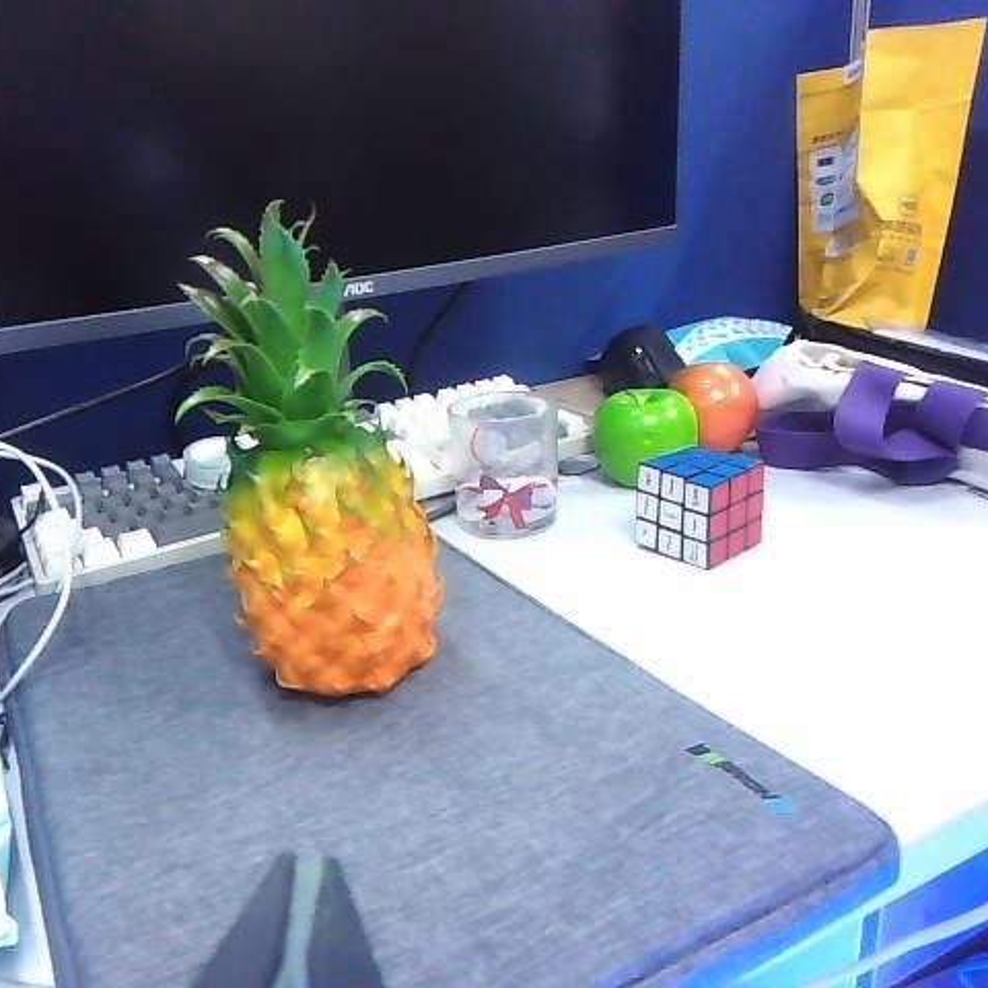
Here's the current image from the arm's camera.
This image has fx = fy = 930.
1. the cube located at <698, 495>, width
about 79 mm
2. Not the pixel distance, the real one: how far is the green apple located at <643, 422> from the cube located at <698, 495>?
about 141 mm
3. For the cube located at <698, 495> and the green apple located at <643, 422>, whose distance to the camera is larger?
the green apple
